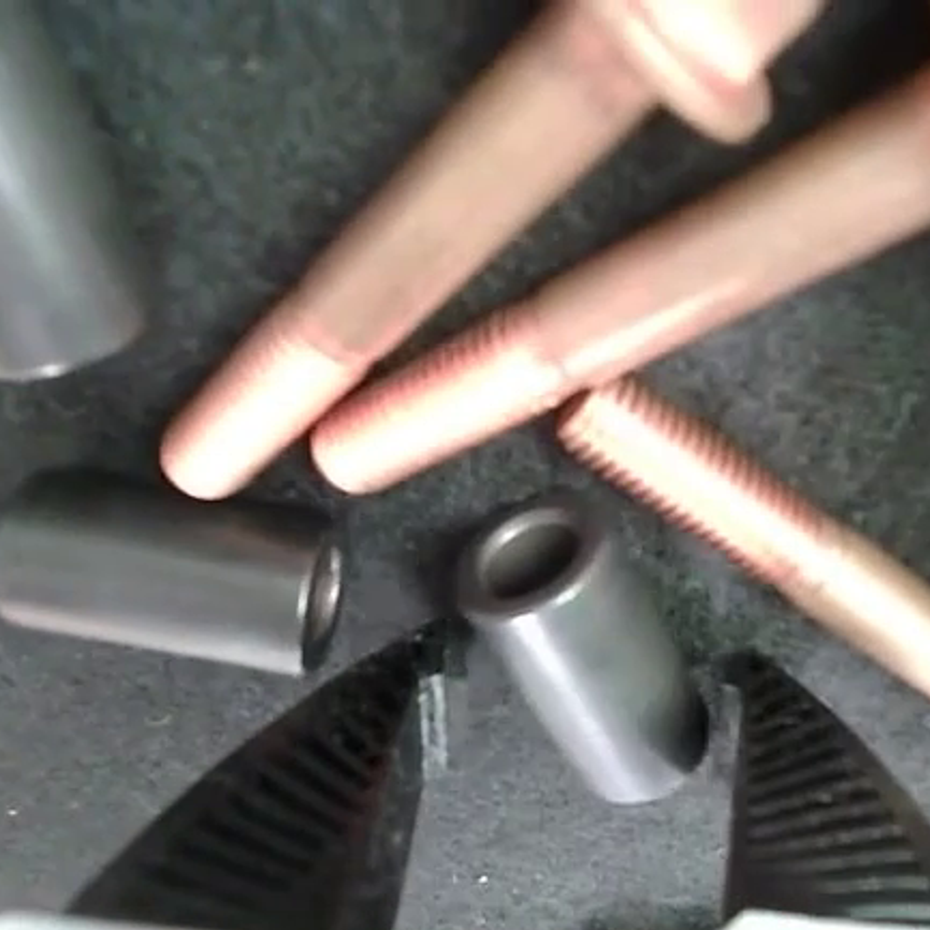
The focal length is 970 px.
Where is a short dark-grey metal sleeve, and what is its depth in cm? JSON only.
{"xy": [548, 589], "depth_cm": 11.7}
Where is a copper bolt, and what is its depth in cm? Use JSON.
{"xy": [585, 74], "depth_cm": 8.2}
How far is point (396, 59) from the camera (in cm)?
8.9
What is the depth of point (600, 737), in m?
0.128
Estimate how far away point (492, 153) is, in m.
0.087
